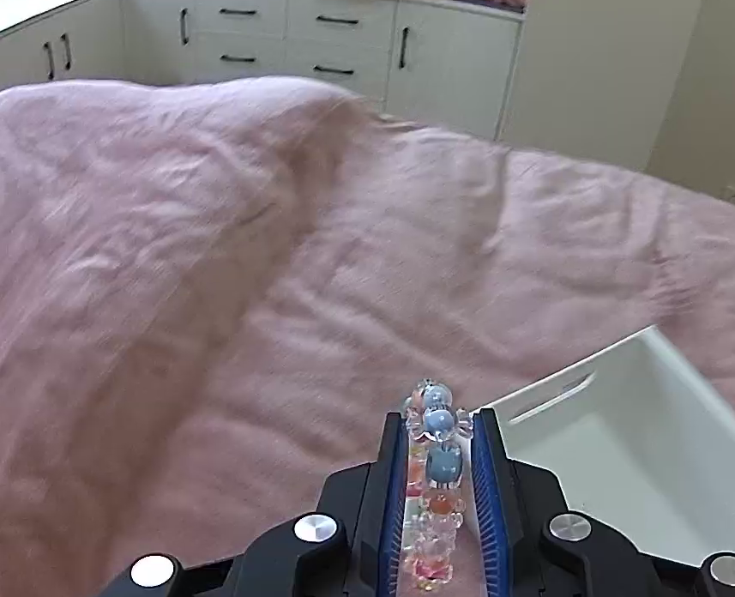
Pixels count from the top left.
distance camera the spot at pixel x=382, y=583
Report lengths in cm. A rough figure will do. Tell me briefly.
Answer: The spot at pixel x=382, y=583 appears at a camera distance of 7 cm.
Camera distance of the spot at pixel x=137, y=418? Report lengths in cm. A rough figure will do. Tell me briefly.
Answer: The distance from the camera to the spot at pixel x=137, y=418 is 34 cm.
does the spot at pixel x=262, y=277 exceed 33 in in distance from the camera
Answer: no
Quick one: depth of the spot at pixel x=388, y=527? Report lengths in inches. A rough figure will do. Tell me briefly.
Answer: In this image, the depth of the spot at pixel x=388, y=527 is roughly 3 in.
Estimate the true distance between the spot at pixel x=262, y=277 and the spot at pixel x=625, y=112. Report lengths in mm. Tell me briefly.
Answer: Going straight from the spot at pixel x=262, y=277 to the spot at pixel x=625, y=112 covers 1011 mm.
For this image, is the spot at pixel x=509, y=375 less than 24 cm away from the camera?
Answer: no
